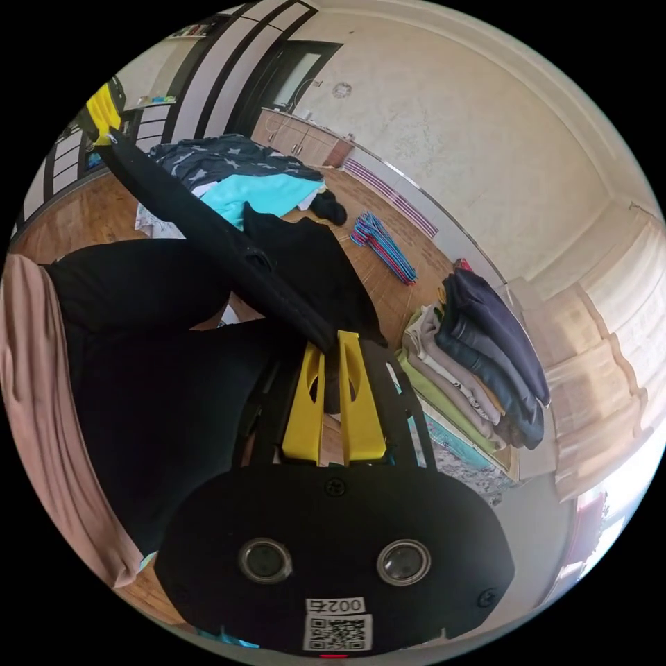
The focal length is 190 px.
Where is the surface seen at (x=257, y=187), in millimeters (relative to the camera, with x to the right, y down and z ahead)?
(-289, -546, 552)

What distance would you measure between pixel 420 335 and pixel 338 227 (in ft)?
2.137

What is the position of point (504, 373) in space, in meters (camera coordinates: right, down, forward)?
(0.424, 0.091, 0.376)

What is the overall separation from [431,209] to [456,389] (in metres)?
2.434

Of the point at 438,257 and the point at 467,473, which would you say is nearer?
the point at 467,473

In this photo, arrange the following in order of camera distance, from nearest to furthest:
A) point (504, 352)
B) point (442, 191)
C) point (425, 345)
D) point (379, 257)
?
point (504, 352) → point (425, 345) → point (379, 257) → point (442, 191)

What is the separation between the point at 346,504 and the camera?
0.132ft

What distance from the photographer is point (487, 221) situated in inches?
68.19

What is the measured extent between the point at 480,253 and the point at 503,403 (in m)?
2.495

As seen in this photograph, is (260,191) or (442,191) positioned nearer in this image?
(260,191)

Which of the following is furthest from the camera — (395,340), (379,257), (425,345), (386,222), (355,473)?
(386,222)

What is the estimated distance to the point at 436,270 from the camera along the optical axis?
4.895 feet

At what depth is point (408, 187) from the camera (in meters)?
1.924

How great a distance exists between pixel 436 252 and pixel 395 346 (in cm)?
189.6

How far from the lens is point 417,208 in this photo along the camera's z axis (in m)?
2.031

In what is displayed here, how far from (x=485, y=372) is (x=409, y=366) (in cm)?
21.5

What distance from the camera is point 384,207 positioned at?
5.880 ft

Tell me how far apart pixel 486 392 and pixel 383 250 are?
2.503 feet

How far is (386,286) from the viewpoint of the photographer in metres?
0.796

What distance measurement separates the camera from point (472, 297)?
39.3 centimetres

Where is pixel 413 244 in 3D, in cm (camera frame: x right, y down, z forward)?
(68.2, -81.9, 152.7)

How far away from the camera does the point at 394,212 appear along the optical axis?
1.907 meters

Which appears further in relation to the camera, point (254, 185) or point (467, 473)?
point (467, 473)
